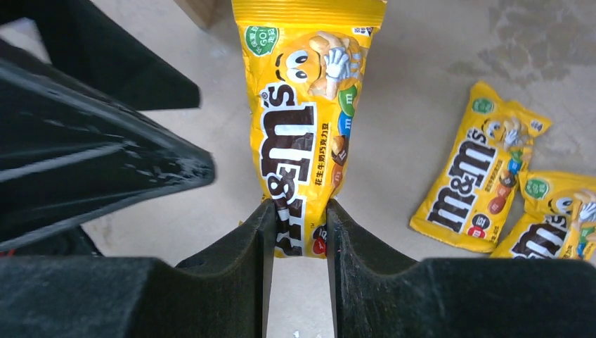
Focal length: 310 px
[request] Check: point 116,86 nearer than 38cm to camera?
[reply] yes
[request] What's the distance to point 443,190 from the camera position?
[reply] 23.8cm
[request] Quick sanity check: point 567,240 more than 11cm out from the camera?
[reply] yes
